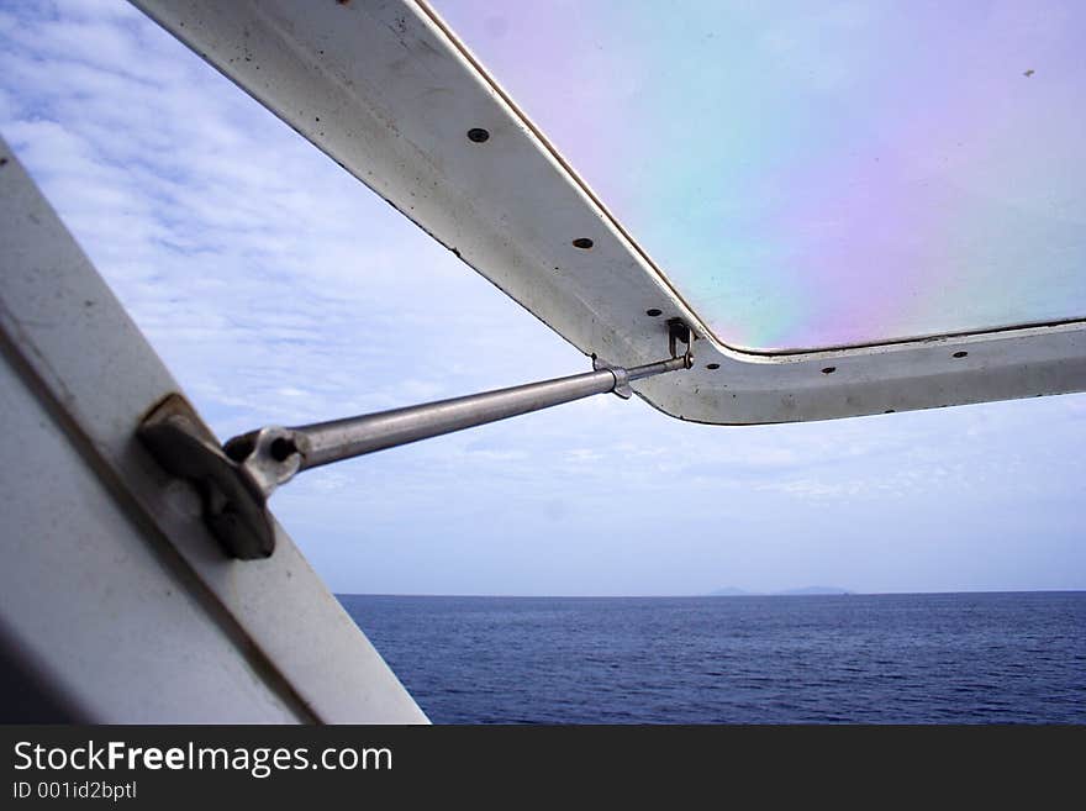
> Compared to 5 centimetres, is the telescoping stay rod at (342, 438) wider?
no
